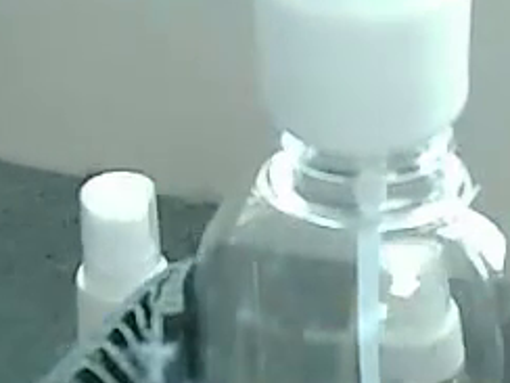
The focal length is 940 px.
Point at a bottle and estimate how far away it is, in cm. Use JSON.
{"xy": [122, 231], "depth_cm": 21.7}
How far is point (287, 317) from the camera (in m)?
0.11
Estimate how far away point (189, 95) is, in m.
0.46
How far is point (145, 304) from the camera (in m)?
0.11
